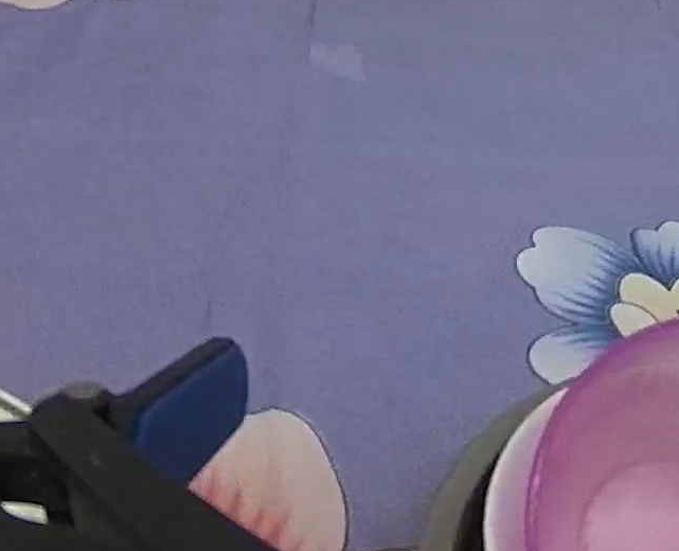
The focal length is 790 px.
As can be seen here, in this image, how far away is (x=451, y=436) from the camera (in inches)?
9.35

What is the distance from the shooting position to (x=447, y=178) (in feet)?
1.094

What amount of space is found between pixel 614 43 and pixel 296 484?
1.186ft

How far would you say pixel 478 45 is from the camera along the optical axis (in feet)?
1.418

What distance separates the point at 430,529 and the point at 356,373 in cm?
6.2

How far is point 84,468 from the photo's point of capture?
8.4 centimetres

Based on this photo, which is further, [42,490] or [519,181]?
[519,181]

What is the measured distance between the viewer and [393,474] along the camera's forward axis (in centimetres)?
22.6

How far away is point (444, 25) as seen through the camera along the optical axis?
44.7 centimetres

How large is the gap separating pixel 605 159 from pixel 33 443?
0.319 metres

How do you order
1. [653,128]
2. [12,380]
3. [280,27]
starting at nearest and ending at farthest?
[12,380] → [653,128] → [280,27]

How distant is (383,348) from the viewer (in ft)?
0.857

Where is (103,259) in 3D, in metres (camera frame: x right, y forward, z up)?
(-0.086, 0.278, 0.004)

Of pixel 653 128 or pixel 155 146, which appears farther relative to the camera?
pixel 653 128

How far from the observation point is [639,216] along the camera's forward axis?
32.5 cm

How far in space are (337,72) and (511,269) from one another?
0.154 m

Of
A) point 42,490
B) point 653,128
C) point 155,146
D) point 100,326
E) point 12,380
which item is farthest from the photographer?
point 653,128

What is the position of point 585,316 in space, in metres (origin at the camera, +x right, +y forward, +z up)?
(0.089, 0.279, -0.016)

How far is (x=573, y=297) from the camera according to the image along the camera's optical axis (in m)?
0.286

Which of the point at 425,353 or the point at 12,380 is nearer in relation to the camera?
the point at 12,380

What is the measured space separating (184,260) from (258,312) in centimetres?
3.7

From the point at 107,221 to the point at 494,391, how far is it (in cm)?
15.5

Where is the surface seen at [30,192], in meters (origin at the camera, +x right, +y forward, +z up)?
(-0.126, 0.301, 0.029)
